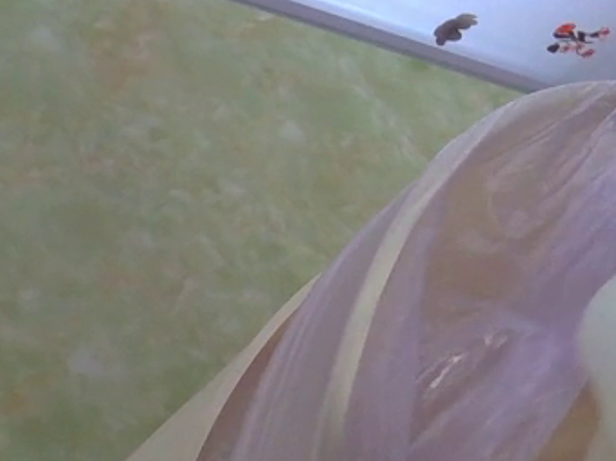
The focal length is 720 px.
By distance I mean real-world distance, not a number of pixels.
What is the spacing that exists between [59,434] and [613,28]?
65.1 centimetres

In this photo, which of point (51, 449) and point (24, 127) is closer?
point (51, 449)

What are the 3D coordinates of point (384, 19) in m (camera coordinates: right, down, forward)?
(0.067, -0.188, 0.666)

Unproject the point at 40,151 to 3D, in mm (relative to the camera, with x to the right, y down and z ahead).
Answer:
(-159, -47, 420)

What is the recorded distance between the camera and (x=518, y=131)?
12.2cm

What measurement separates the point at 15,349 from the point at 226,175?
191mm

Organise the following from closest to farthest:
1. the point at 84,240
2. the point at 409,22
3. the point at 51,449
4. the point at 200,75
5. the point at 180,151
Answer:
the point at 51,449, the point at 84,240, the point at 180,151, the point at 200,75, the point at 409,22

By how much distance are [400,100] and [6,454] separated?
0.442m

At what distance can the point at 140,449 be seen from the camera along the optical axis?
365 mm

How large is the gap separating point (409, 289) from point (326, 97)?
50.8 cm

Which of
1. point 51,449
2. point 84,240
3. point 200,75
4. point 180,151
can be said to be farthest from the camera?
point 200,75

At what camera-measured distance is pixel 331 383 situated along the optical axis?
80 millimetres

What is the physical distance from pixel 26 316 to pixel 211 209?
0.145 metres

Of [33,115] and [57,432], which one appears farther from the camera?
[33,115]

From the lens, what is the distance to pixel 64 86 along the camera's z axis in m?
0.453

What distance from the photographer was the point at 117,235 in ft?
1.379

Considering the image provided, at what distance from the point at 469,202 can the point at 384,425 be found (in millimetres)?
42

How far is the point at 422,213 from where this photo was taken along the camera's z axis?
0.098 m

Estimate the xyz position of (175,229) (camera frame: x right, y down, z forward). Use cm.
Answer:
(-8.3, 0.0, 44.5)

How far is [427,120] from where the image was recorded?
0.646 m

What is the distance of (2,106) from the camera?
0.421m

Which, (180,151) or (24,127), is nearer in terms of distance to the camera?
(24,127)

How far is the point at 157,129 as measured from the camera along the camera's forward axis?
47.6 centimetres
